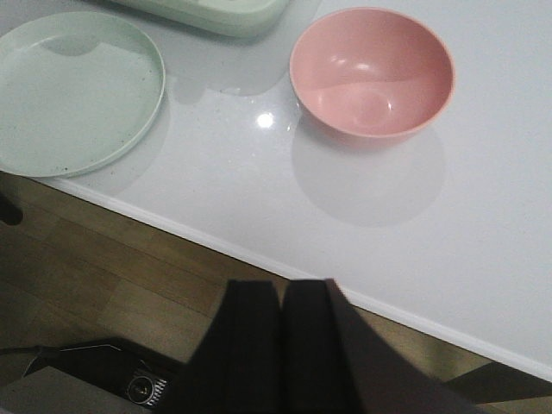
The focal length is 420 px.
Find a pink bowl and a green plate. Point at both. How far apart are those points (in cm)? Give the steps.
Pink bowl: at (373, 72), depth: about 40.0 cm
Green plate: at (83, 72), depth: about 41.6 cm
Offset in the image plane: about 27.8 cm
Depth offset = 41.6 - 40.0 = 1.6 cm
Distance = sqrt(offset in the image plane^2 + depth offset^2) = sqrt(27.8^2 + 1.6^2) = 27.8 cm
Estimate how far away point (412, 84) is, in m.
0.389
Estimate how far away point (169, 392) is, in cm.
7.0
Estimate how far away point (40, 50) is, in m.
0.428
